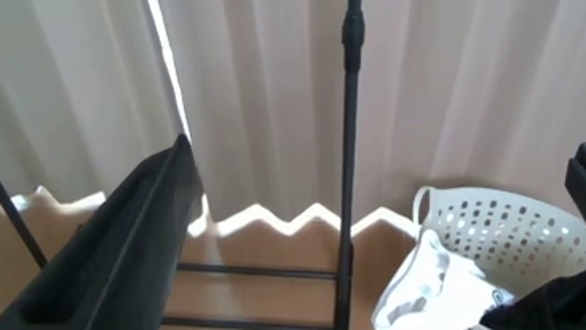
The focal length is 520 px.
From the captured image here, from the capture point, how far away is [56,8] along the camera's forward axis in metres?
1.095

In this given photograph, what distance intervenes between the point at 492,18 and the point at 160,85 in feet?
2.375

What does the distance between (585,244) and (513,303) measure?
241 millimetres

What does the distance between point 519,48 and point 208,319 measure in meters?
0.975

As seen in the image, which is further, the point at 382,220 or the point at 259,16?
the point at 382,220

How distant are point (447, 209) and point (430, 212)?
60 mm

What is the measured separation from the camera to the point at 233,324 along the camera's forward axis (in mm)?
1323

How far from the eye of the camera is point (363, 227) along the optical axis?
154.0cm

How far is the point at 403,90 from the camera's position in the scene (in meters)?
1.216

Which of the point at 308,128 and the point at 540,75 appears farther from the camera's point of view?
the point at 308,128

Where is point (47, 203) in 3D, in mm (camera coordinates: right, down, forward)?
(-735, 118, 1646)

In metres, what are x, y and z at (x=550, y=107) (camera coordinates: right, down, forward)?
(0.583, -0.131, 1.131)

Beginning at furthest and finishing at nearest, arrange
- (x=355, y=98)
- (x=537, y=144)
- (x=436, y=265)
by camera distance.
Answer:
(x=537, y=144) → (x=436, y=265) → (x=355, y=98)

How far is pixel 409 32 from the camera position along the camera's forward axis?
1.100 meters

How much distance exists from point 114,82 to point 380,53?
0.616m

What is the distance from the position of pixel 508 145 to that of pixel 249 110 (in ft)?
2.073

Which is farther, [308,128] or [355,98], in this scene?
[308,128]

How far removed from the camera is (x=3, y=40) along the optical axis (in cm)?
118.7

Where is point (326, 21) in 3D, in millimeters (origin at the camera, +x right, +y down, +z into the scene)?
(72, -293, 1075)

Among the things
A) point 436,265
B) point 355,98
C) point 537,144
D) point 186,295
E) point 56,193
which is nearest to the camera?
point 355,98

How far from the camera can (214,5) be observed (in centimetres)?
108.5

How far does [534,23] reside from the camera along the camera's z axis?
0.996 metres

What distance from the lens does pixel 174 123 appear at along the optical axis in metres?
1.284
